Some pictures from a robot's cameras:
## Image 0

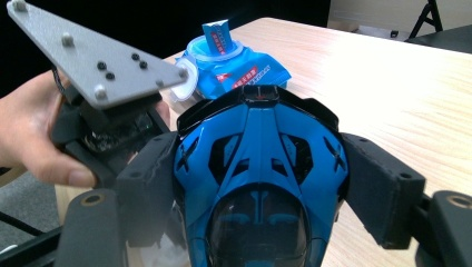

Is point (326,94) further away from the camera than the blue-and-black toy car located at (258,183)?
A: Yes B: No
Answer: A
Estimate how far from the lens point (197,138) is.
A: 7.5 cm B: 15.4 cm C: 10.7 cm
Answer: A
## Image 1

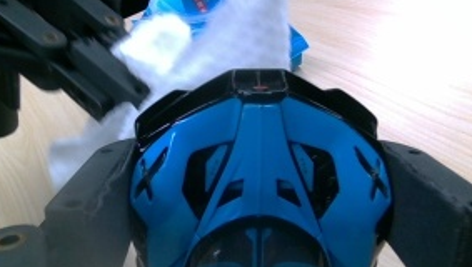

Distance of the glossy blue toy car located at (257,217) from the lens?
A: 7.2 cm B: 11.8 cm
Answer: A
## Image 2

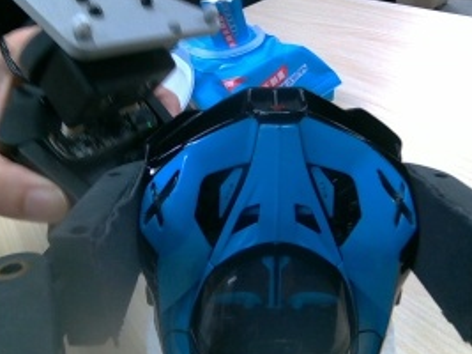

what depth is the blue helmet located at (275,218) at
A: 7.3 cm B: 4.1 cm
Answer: A
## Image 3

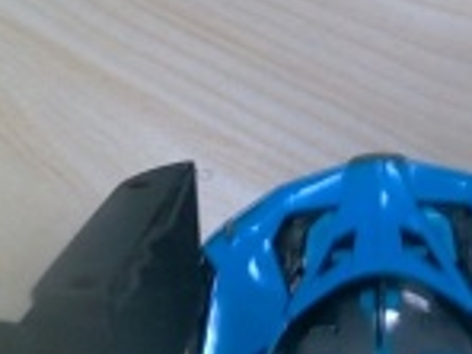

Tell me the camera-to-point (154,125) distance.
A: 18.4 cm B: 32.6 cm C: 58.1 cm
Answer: A
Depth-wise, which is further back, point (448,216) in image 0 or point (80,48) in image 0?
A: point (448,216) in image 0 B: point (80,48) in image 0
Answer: B
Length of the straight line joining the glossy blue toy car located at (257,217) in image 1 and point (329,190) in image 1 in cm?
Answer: 1.6 cm.
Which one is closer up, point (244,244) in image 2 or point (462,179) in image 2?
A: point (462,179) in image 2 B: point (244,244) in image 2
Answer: B
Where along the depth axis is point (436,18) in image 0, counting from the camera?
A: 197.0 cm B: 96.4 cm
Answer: B
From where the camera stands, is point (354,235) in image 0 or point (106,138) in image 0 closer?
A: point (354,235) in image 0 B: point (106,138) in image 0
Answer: B
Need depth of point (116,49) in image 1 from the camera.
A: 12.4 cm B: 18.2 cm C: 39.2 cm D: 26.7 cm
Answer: A
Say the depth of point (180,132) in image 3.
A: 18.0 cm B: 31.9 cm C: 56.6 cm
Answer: A
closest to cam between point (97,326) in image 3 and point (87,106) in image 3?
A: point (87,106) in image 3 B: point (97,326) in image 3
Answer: B
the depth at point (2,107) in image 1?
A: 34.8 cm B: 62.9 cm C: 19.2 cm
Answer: C
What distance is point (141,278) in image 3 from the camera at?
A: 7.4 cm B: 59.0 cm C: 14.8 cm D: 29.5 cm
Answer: A
